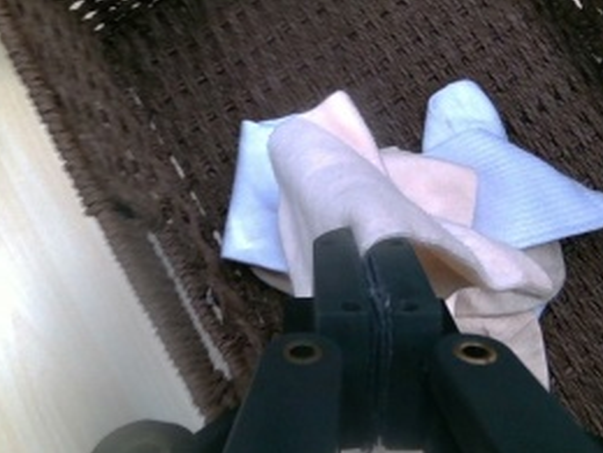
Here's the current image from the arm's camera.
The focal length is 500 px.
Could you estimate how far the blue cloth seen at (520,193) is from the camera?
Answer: 0.245 m.
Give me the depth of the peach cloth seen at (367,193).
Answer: 0.145 m.
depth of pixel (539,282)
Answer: 0.231 m.
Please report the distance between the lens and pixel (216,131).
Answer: 0.305 m.
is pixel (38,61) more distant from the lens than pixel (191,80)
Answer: No.
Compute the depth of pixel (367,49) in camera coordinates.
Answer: 0.303 m.
